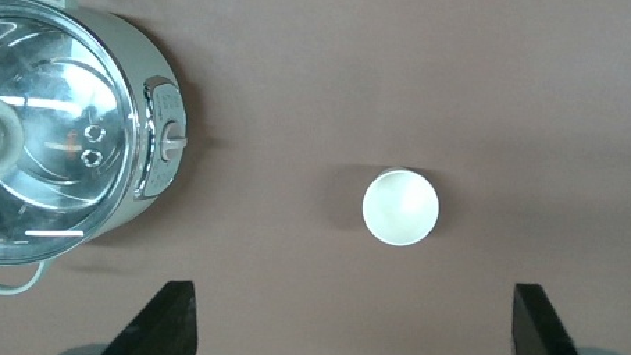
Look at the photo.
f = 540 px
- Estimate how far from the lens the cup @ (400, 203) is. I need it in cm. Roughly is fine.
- 55 cm or so.
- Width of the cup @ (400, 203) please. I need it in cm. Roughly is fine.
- Around 8 cm, I'd say.
